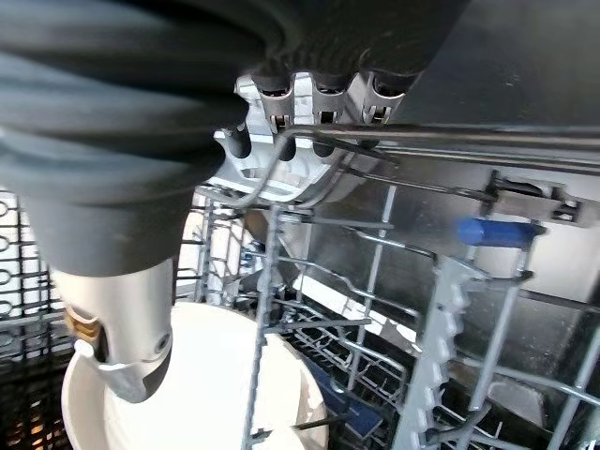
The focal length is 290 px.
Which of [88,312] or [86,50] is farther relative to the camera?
[88,312]

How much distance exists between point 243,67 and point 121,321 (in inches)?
3.20

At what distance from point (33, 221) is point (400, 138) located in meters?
0.106

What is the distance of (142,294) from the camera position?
0.089 metres

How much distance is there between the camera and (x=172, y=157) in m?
0.062

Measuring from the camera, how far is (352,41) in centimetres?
7.3

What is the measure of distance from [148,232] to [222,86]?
0.038 metres

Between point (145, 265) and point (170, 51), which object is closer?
point (170, 51)

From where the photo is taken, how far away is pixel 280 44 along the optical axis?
6.6cm

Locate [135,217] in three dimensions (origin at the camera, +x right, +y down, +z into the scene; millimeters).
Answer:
(-34, -5, 68)

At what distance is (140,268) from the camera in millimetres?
79

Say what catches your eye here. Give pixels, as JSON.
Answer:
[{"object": "blue cap", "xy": [493, 231]}]

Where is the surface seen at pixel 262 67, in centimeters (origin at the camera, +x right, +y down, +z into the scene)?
(-0.6, -4.6, 8.0)

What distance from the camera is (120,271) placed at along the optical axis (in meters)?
0.077

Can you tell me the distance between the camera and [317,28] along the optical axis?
0.218 feet

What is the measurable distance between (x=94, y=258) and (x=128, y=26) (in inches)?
2.03

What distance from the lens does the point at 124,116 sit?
0.052 metres
